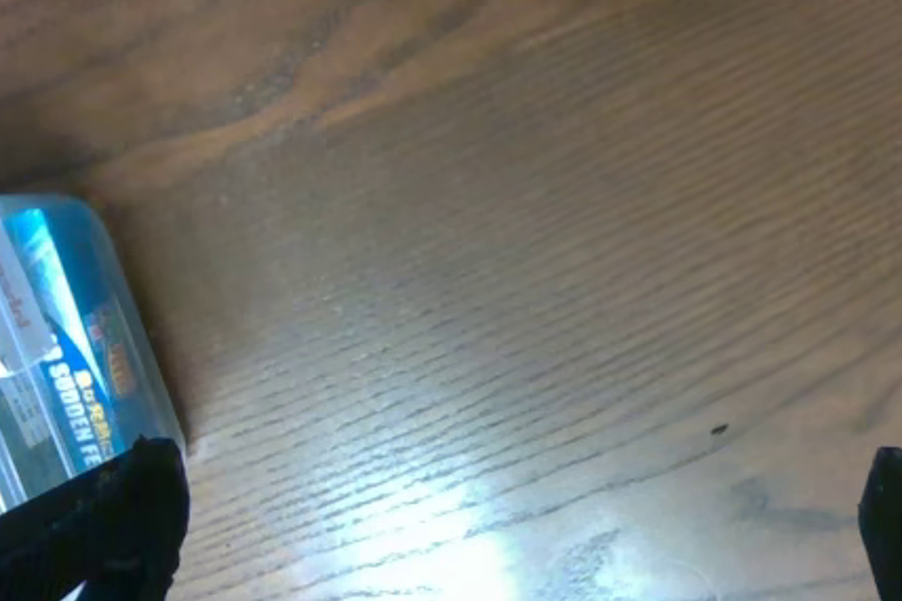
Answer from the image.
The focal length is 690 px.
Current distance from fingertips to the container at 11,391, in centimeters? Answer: 17.8 centimeters.
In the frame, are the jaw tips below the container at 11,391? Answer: Yes.
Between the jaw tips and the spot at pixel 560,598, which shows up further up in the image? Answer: The jaw tips.
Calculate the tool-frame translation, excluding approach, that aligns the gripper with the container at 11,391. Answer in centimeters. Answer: Left by 14.7 centimeters, down by 4.7 centimeters.
